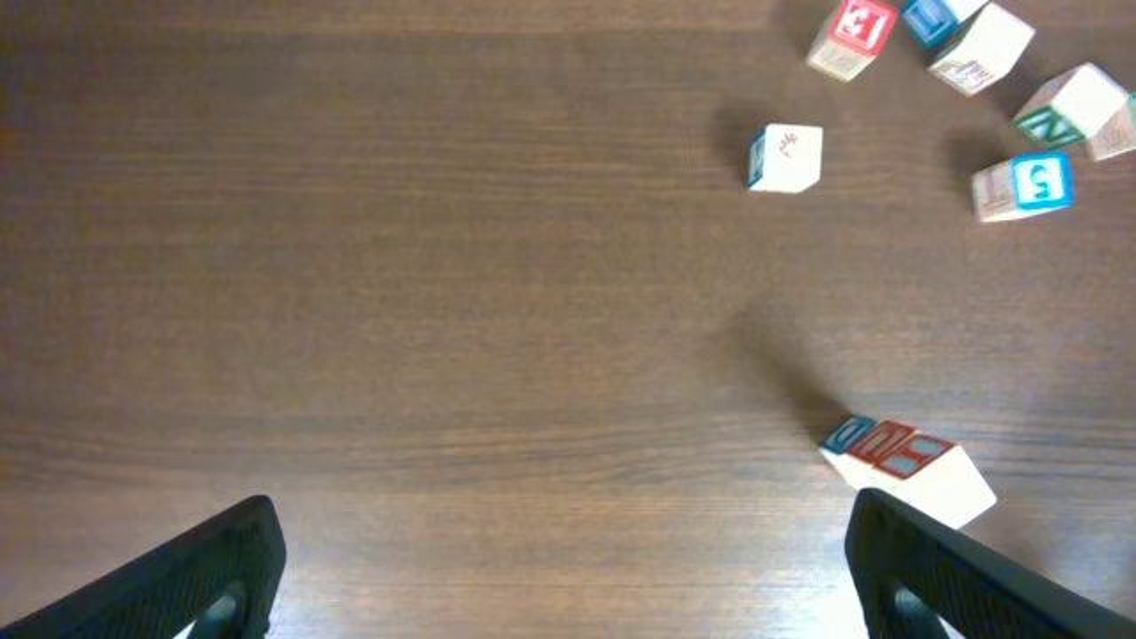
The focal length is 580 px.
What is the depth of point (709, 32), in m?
0.35
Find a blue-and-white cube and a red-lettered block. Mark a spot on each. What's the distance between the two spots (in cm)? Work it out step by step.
Blue-and-white cube: at (1023, 189), depth ~ 31.8 cm
Red-lettered block: at (858, 27), depth ~ 32.0 cm
Offset in the image plane ~ 12.9 cm
Depth offset = 32.0 - 31.8 = 0.2 cm
Straight-line distance = sqrt(offset in the image plane**2 + depth offset**2) = sqrt(12.9**2 + 0.2**2) = 12.9 cm
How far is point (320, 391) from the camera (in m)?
0.34
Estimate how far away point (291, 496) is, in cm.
34.2
